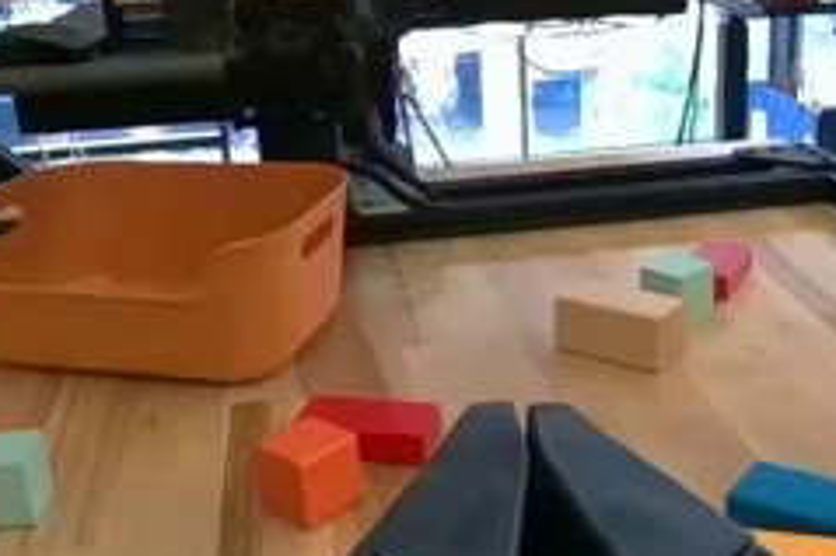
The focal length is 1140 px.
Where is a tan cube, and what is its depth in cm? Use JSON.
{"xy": [624, 323], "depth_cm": 56.1}
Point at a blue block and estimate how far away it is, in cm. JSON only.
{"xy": [788, 498], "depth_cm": 39.1}
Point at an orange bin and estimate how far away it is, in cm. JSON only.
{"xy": [148, 246], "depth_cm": 70.5}
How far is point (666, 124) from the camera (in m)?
3.212
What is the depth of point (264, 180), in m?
0.677
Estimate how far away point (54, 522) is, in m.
0.458
